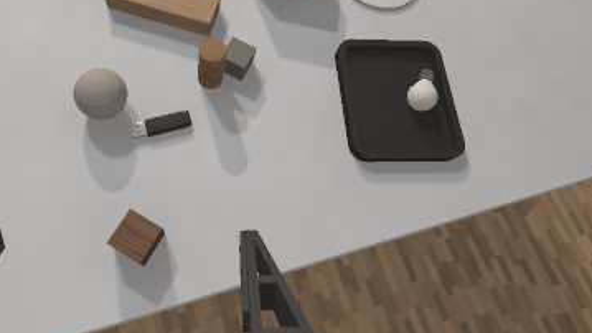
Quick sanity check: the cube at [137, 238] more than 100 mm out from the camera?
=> Yep
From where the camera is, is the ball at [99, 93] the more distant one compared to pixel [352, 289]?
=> Nope
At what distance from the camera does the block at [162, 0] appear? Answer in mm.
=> 354 mm
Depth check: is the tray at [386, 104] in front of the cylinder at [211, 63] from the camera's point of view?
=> Nope
